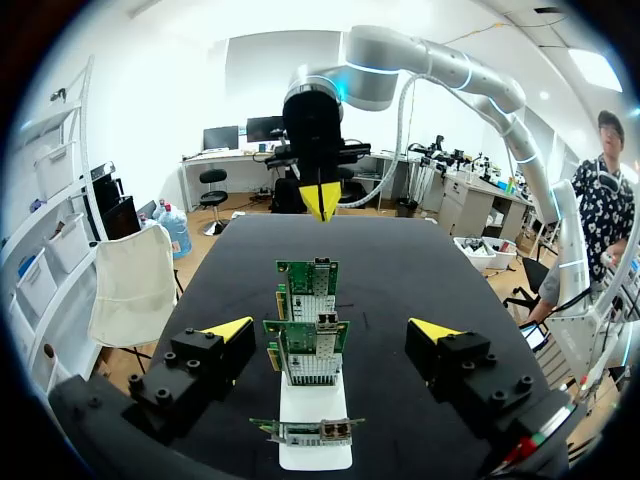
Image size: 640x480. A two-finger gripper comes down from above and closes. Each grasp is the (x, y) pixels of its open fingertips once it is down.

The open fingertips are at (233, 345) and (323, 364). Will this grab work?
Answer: No

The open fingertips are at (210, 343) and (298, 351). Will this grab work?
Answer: No

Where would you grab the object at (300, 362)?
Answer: [[260, 330], [353, 346]]

